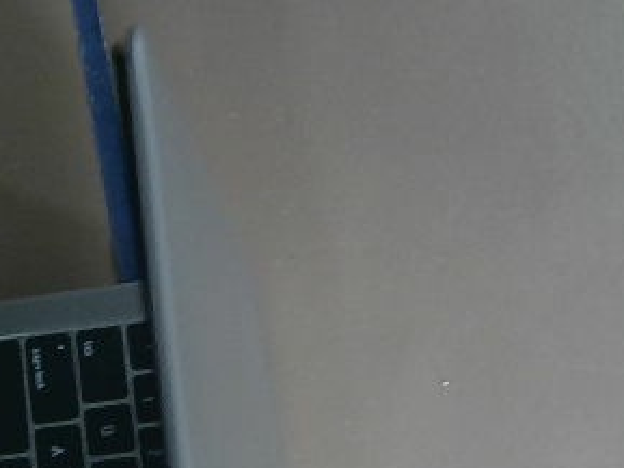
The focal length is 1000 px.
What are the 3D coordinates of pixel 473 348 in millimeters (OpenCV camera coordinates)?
(59, 42, 371)

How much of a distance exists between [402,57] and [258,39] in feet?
0.184

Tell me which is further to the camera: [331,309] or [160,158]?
[331,309]

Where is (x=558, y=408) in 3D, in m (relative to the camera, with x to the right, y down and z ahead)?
(0.088, 0.063, 0.367)

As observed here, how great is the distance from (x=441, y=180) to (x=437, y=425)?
9.2 cm

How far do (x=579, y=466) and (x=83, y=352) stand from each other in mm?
182

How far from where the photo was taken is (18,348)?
1.168 feet

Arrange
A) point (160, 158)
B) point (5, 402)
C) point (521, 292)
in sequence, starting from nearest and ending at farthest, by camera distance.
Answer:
point (160, 158), point (5, 402), point (521, 292)

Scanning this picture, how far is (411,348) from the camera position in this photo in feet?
1.215

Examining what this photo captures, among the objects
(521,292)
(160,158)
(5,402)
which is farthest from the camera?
(521,292)

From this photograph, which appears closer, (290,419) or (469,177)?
(290,419)

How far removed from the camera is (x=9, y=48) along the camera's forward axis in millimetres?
393

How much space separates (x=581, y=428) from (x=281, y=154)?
0.148 metres

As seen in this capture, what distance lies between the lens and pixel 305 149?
38.8 centimetres

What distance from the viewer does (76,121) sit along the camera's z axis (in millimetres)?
386

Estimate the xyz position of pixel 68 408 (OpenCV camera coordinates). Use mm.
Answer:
(-87, 63, 350)

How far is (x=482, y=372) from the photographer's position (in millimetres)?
369

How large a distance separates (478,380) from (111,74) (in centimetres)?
18.2

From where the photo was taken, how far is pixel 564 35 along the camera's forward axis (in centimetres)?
40.4

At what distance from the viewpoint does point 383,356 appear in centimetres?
36.9

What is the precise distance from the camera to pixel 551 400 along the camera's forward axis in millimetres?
368

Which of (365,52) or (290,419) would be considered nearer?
(290,419)

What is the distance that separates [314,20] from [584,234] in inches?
5.15
